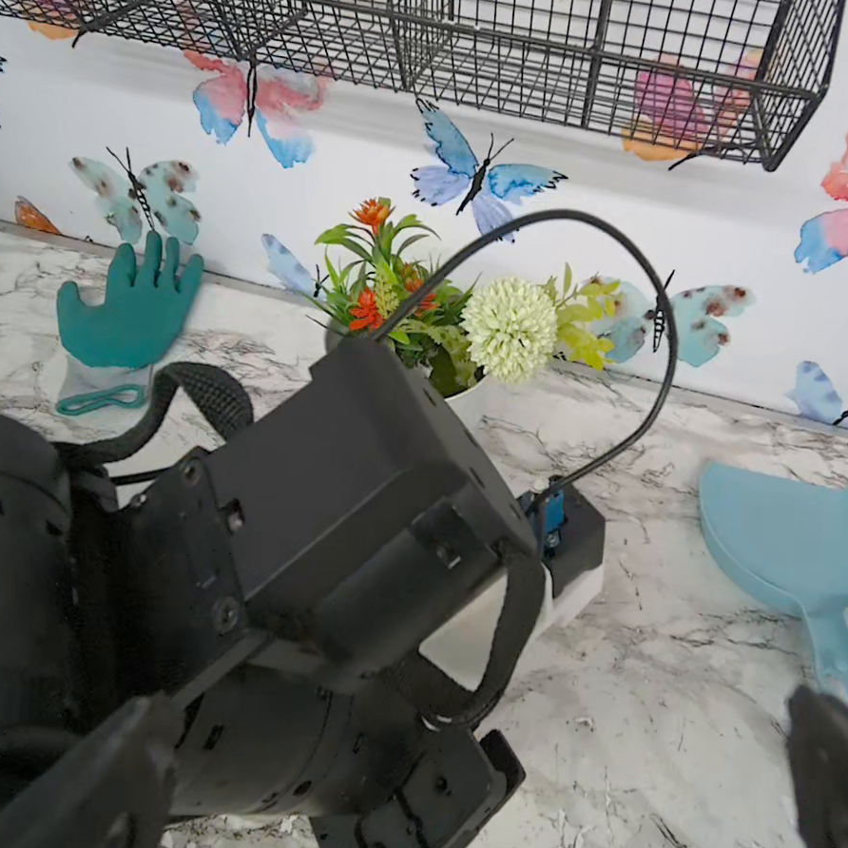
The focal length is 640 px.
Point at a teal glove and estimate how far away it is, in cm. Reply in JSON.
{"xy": [126, 332], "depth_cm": 58.7}
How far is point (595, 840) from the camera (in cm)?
35.3
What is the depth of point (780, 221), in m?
0.53
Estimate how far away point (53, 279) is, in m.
0.65
